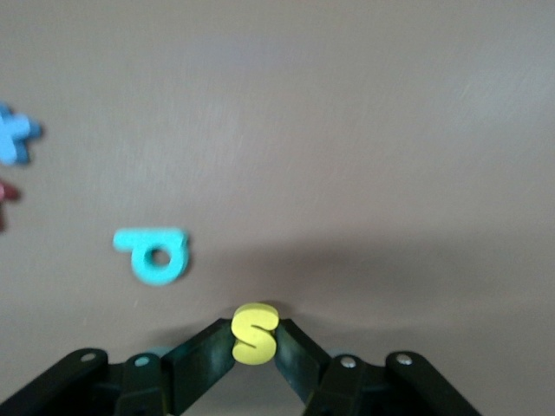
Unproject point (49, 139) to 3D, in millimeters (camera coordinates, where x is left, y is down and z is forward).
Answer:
(110, -34, 159)

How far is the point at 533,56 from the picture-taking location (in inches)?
6.47

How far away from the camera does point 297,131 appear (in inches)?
6.38

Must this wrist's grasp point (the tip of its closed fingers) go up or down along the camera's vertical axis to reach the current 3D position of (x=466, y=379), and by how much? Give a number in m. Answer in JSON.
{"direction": "down", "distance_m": 0.025}

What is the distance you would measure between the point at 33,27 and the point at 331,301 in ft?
0.64

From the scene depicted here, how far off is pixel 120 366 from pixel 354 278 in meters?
0.10

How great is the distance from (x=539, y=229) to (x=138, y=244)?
0.637 ft

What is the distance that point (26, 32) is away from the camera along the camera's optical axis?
15.8 cm

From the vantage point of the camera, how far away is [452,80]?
0.16 m

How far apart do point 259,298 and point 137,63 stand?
12.7cm

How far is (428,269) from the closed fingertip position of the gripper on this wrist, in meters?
0.09

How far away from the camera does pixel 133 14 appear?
0.524ft

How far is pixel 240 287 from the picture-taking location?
0.531 feet

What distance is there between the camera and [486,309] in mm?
165

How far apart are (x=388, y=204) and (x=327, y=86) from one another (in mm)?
65

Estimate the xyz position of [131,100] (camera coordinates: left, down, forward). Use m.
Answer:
(0.071, -0.052, 0.160)

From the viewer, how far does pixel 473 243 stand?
0.540 feet

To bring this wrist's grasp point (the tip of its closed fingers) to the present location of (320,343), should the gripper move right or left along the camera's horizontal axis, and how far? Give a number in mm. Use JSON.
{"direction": "right", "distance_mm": 31}

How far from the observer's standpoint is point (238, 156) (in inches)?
6.35

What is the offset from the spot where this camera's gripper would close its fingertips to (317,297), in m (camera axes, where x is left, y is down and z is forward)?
(-0.029, -0.017, -0.001)

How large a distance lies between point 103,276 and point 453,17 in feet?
0.69

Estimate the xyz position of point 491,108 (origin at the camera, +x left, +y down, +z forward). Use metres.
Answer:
(-0.104, -0.050, 0.164)
